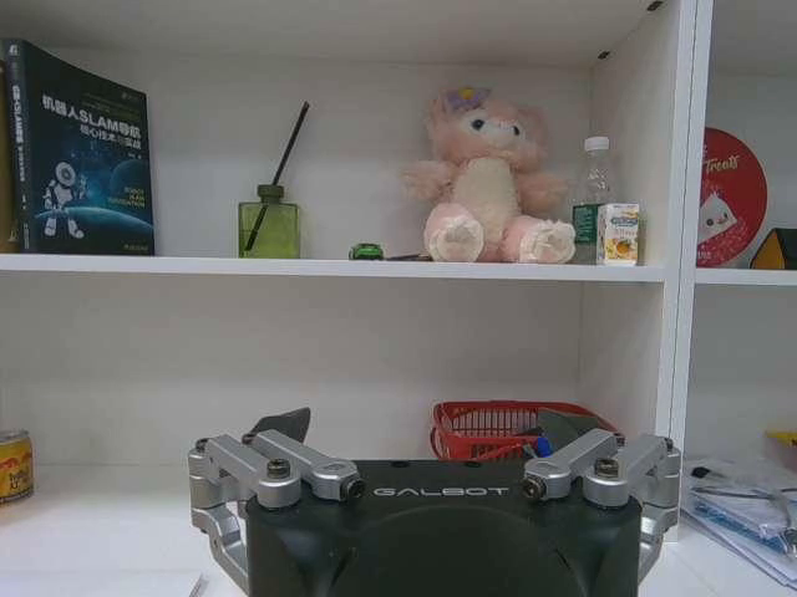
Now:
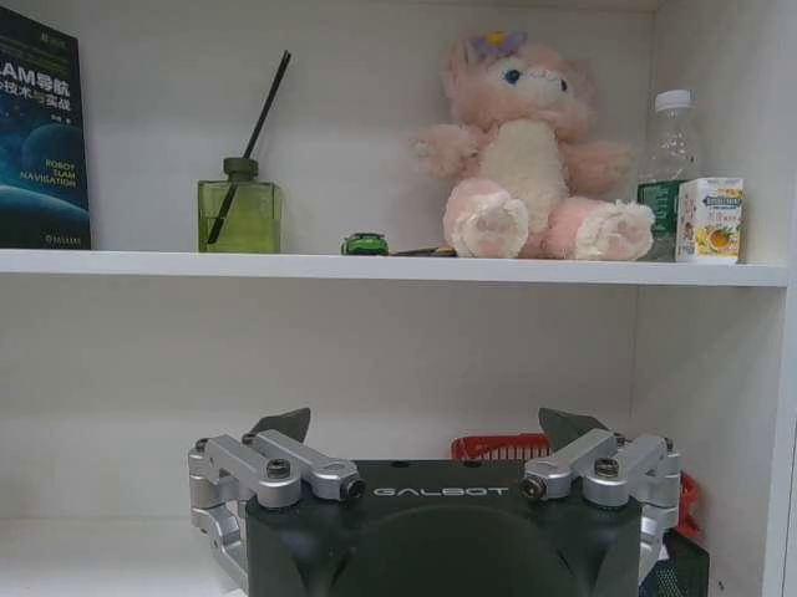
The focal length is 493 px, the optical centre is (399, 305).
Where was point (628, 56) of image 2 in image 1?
[572, 103]
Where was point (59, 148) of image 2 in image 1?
[134, 178]
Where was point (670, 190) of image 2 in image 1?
[593, 211]
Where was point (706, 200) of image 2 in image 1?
[613, 220]
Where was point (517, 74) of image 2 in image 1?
[481, 122]
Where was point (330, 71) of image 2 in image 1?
[339, 116]
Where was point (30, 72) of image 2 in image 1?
[115, 122]
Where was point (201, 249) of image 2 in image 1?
[240, 254]
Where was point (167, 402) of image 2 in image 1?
[211, 375]
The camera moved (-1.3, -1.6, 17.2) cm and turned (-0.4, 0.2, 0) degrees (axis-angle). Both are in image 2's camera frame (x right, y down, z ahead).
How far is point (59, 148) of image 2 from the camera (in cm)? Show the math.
Match in image 1: (134, 178)
Lens distortion: small
Without the rotation = (134, 178) rotated by (0.4, -0.2, 0) degrees = (131, 174)
Disparity in x = 131 - 59 = 72 px
Pixels from centre = 131 - 399 = -268 px
Depth = (focal length × move right - pixels from centre × move ahead) / disparity = (493 × (-1.3) - (-268) × 17.2) / 72 = (-640.9 - (-4609.6)) / 72 = 3968.7 / 72 = 55.1 cm
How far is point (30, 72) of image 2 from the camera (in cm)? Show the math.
Match in image 1: (115, 122)
Lens distortion: small
Without the rotation = (115, 122) rotated by (0.4, -0.2, 0) degrees = (112, 118)
Disparity in x = 112 - 30 = 82 px
Pixels from centre = 112 - 399 = -287 px
Depth = (focal length × move right - pixels from centre × move ahead) / disparity = (493 × (-1.3) - (-287) × 17.2) / 82 = (-640.9 - (-4936.4)) / 82 = 4295.5 / 82 = 52.4 cm
